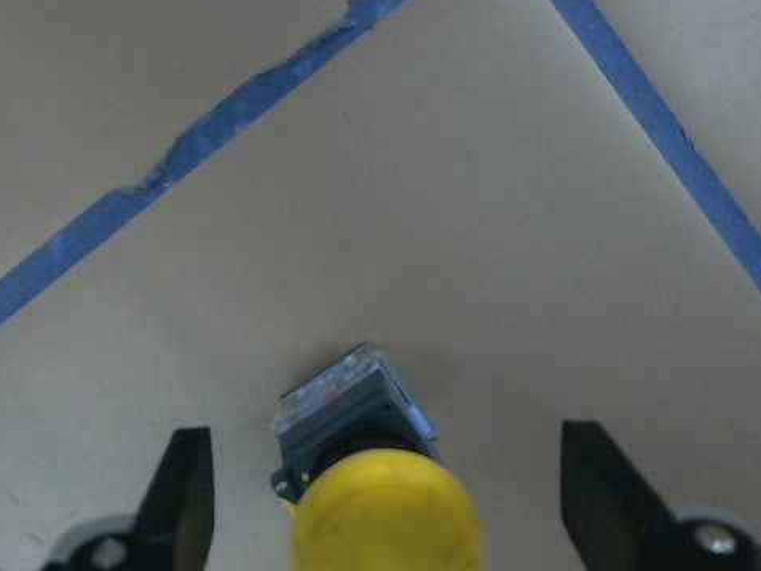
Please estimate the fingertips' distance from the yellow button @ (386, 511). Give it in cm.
About 1.7 cm
